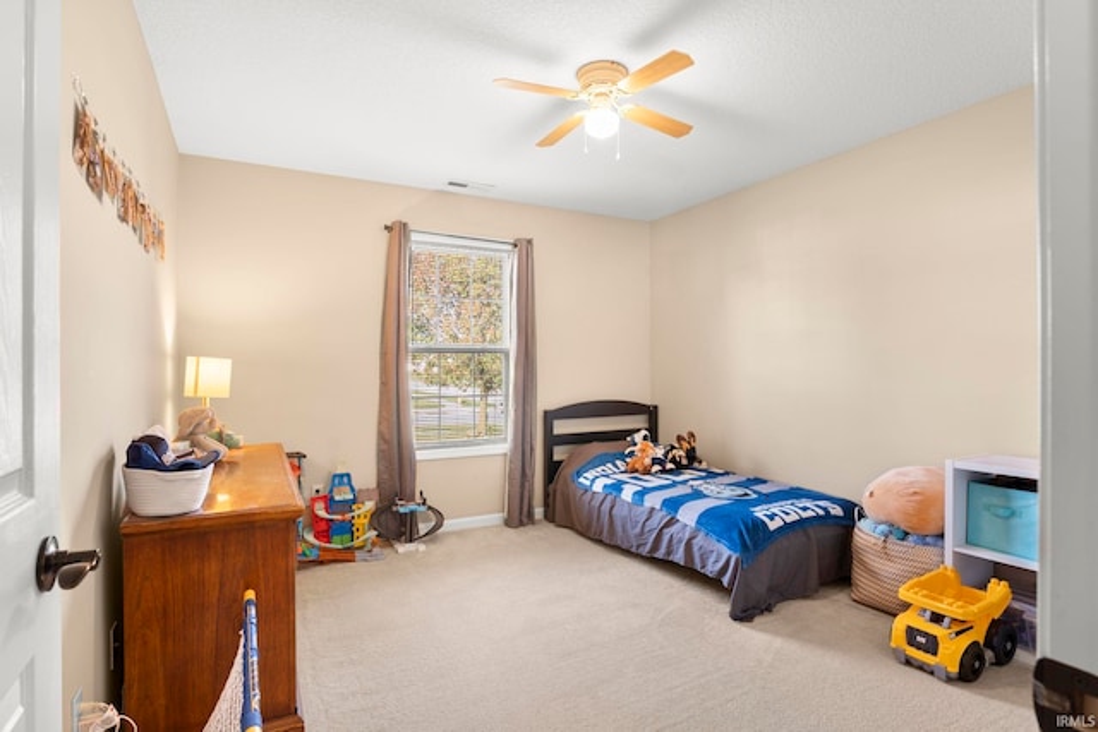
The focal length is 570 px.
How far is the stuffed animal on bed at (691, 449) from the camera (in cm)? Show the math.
Endpoints: (688, 430), (698, 466)
Physical span ≈ 30.5 cm
Apparent span = sqrt((698 - 688)^2 + (466 - 430)^2) = 37 px
Distance from the camera = focal length * physical span / apparent span = 570 * 30.5 / 37 = 469.9 cm
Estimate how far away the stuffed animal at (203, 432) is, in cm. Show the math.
Endpoints: (182, 411), (224, 458)
Physical span ≈ 29.8 cm
Apparent span = sqrt((224 - 182)^2 + (458 - 411)^2) = 63 px
Distance from the camera = focal length * physical span / apparent span = 570 * 29.8 / 63 = 269.6 cm
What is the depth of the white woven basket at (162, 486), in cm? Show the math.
Endpoints: (125, 493), (209, 489)
Physical span ≈ 24.0 cm
Apparent span = sqrt((209 - 125)^2 + (493 - 489)^2) = 84 px
Distance from the camera = focal length * physical span / apparent span = 570 * 24.0 / 84 = 162.9 cm
